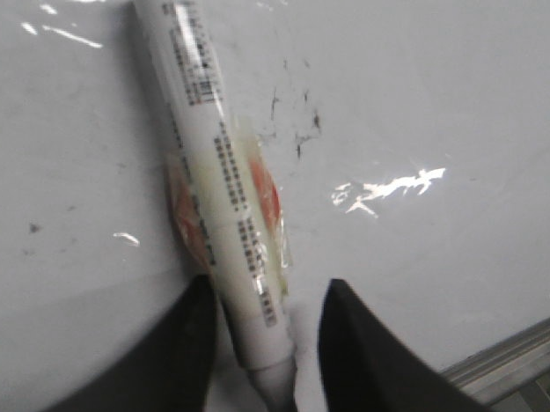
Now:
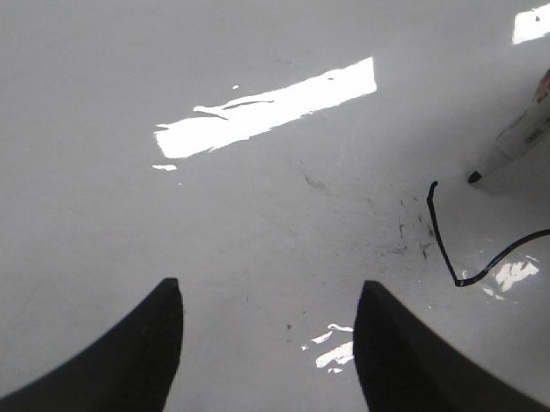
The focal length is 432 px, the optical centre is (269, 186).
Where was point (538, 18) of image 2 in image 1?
out of view
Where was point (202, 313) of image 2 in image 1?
out of view
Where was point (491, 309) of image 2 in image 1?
[367, 243]
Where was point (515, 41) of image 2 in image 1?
out of view
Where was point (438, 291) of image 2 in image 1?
[304, 208]
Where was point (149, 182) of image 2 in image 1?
out of view
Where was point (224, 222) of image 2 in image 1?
out of view
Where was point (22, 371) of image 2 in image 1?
out of view
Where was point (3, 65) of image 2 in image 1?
out of view
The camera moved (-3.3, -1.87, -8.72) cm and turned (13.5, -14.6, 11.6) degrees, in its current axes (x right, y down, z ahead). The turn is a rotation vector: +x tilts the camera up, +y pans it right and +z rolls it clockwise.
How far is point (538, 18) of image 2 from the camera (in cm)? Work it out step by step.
Same point in image 1: out of view, so can't triangulate
Depth ≈ 28.0 cm
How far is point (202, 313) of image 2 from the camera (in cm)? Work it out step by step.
Same point in image 1: out of view, so can't triangulate
Depth ≈ 19.9 cm
